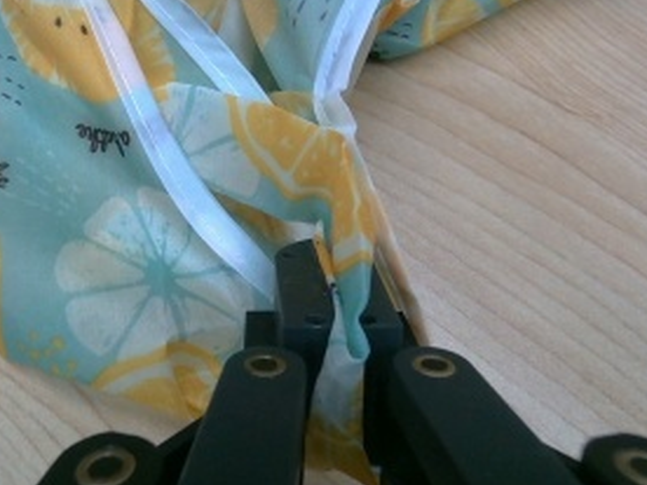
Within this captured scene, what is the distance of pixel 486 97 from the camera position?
0.142 m

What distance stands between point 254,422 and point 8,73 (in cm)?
10.1

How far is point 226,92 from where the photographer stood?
4.13 inches

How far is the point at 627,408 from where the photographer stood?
11.9 cm

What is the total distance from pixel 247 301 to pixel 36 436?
0.191 feet

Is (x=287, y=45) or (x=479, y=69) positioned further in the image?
(x=479, y=69)

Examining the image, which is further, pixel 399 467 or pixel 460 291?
pixel 460 291

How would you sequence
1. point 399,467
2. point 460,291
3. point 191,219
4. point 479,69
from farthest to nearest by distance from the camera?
1. point 479,69
2. point 460,291
3. point 191,219
4. point 399,467

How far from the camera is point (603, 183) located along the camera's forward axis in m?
0.137

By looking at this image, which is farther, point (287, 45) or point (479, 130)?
point (479, 130)

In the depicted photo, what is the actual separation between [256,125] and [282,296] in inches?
1.35

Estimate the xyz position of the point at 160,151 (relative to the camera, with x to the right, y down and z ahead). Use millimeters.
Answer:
(-32, -18, 98)

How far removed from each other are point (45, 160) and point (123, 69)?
25 mm

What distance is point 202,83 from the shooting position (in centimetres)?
10.7

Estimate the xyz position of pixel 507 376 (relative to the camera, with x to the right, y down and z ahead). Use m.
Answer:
(0.041, 0.030, 0.118)

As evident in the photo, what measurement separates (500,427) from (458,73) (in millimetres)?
108

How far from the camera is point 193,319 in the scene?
9.5 cm

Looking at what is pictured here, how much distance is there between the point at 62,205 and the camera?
0.099 metres

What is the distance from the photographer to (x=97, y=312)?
0.092m

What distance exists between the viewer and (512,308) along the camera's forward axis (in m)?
0.124

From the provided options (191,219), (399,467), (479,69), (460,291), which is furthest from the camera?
(479,69)

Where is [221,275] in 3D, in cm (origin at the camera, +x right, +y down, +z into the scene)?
(-2.0, 0.6, 9.6)

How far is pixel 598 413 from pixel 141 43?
5.12 inches
